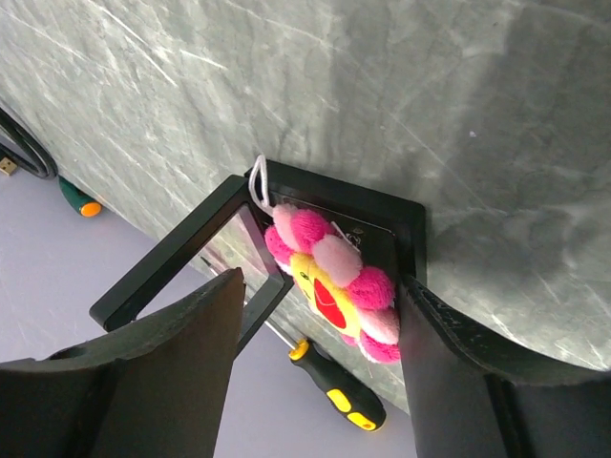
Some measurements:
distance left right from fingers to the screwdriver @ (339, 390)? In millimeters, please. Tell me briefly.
Something like 9 mm right.
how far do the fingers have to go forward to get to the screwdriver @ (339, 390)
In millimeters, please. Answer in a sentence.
The screwdriver @ (339, 390) is 22 mm ahead.
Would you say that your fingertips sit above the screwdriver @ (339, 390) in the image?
Yes.
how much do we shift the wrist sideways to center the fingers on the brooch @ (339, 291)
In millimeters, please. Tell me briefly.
Around 7 mm right.
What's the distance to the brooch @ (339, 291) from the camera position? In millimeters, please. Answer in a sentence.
I'd estimate 136 mm.
